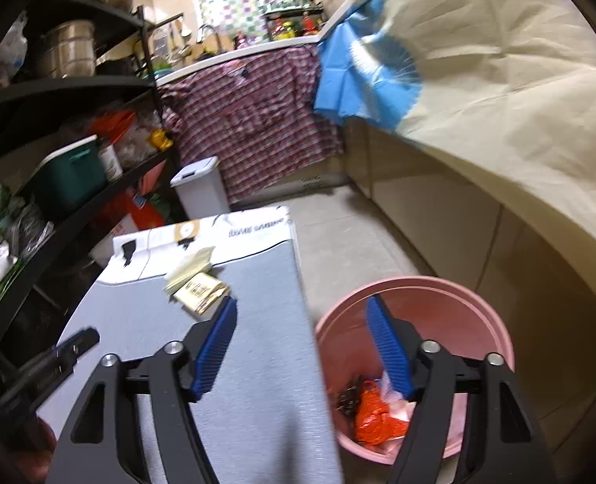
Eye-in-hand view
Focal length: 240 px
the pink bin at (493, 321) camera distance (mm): 216
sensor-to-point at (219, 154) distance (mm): 1078
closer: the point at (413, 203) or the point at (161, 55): point at (413, 203)
